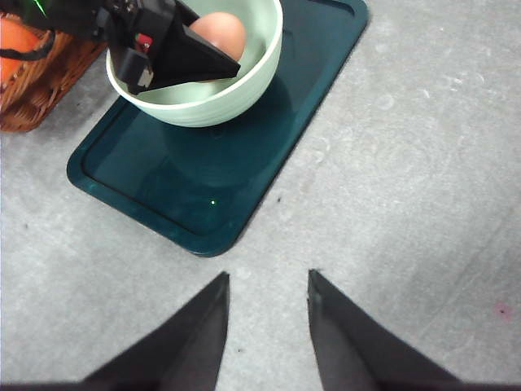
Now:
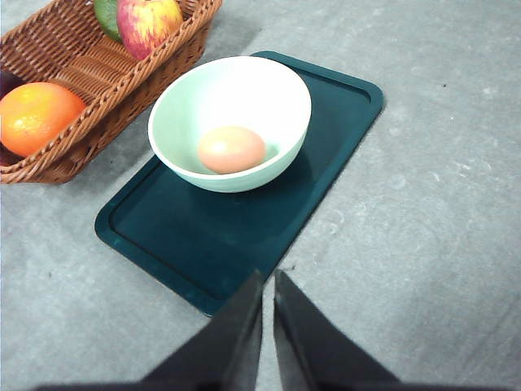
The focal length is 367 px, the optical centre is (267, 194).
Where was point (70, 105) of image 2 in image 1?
[22, 40]
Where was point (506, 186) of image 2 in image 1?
[500, 97]
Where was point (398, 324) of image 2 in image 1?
[388, 246]
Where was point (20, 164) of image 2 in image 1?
out of view
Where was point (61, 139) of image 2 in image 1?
[15, 79]
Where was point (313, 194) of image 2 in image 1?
[295, 122]
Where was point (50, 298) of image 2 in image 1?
[29, 249]
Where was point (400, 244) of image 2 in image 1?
[389, 167]
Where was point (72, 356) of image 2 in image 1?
[58, 304]
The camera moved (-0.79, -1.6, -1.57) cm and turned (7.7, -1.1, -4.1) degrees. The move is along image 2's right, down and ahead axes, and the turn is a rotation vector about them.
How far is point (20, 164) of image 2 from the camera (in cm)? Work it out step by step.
Match in image 1: out of view, so can't triangulate
Depth ≈ 29.0 cm
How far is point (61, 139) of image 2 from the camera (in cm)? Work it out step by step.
Match in image 1: (15, 79)
Lens distortion: small
Without the rotation = (15, 79) rotated by (-7.7, 1.1, 4.1) degrees = (40, 116)
Disparity in y = 116 - 139 = -23 px
Pixels from centre = 116 - 194 = -78 px
Depth = (focal length × move down - pixels from centre × move ahead) / disparity = (367 × (-1.6) - (-78) × (-1.57)) / (-23) = (-587.2 - 122.46) / (-23) = -709.66 / (-23) = 30.9 cm
